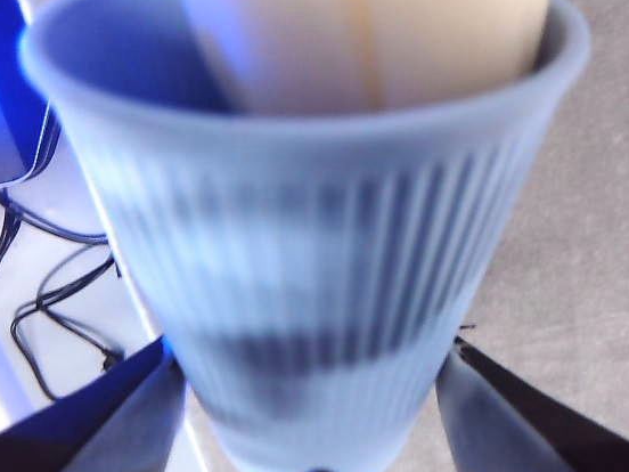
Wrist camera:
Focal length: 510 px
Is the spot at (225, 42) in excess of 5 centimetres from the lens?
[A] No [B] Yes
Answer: B
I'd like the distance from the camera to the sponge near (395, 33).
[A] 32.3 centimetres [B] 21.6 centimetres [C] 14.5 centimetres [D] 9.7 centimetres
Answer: D
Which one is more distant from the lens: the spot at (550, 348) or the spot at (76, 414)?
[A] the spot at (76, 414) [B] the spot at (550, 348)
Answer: B
